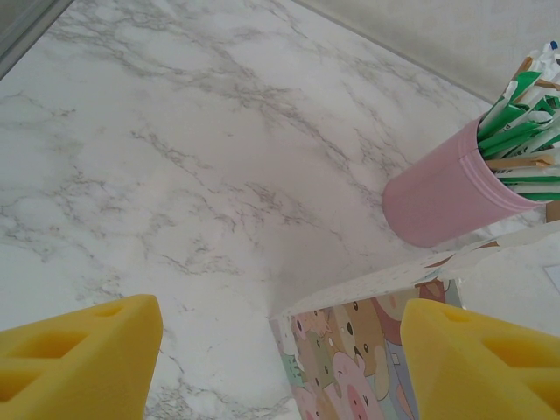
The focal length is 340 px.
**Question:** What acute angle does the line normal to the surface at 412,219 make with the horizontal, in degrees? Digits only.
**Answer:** 2

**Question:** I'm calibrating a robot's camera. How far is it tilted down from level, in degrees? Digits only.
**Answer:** 63

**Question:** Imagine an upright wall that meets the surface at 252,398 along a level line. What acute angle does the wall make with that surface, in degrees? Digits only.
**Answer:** 90

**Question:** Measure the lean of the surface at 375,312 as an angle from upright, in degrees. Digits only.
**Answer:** 2

